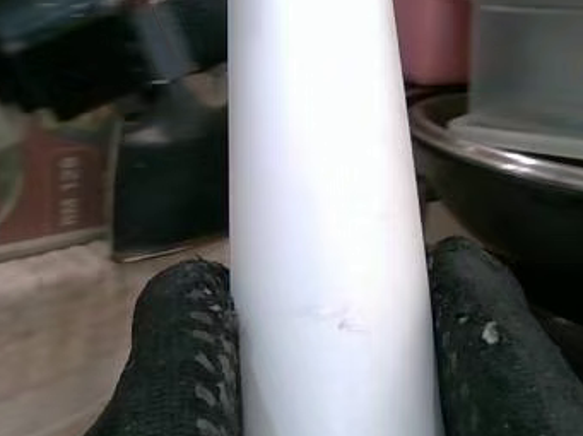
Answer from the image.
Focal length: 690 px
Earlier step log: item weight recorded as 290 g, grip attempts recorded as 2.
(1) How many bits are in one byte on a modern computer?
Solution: Eight bits
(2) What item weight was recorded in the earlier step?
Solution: 290 g
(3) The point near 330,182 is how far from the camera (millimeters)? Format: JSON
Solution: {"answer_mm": 87}
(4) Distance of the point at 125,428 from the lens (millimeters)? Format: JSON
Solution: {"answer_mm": 61}
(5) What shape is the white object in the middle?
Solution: Long and roughly cylindrical
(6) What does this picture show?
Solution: A smooth white tube-like object is held between two dark, textured gripper fingers, with blurry household items behind it.
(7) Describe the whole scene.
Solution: Two black, textured fingers are on either side of a long white object that runs from the top to the bottom of the view. Behind it on the right are a dark bowl or pan with a shiny rim, a clear container and something pink. On the left are blurry dark items and a reddish panel above a pale surface.
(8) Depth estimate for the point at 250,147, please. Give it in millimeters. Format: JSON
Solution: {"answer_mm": 92}
